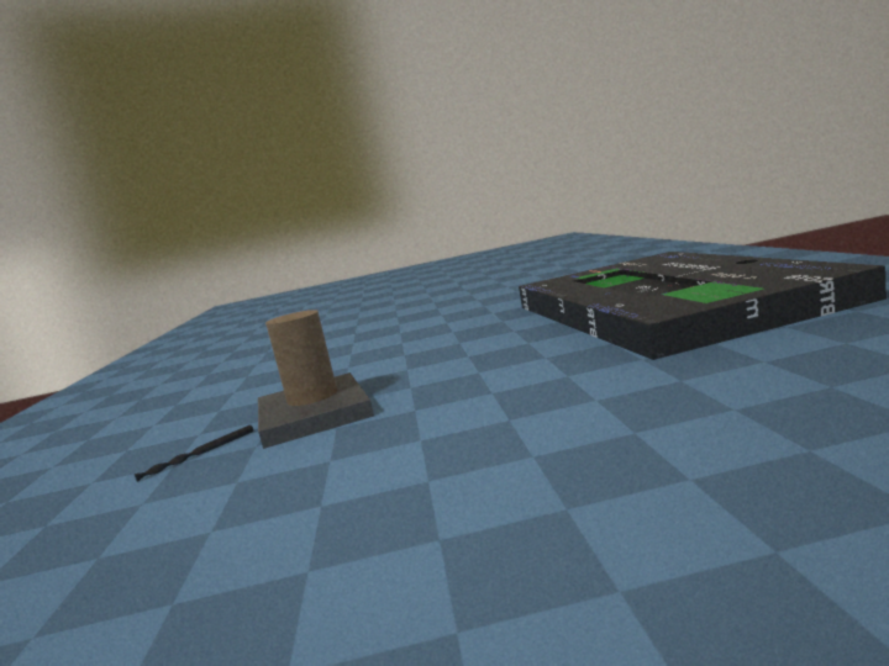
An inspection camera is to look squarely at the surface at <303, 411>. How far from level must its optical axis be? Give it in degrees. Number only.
88

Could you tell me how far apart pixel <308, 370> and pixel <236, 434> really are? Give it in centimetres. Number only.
5.4

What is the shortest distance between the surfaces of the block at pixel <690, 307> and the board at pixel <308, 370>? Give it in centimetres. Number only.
15.6

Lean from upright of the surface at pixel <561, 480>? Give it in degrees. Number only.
90

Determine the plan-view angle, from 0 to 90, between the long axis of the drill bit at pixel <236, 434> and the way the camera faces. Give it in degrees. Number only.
48

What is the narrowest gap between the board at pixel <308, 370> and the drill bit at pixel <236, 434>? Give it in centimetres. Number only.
0.4

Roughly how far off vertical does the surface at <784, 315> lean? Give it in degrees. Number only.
0

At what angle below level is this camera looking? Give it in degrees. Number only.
12

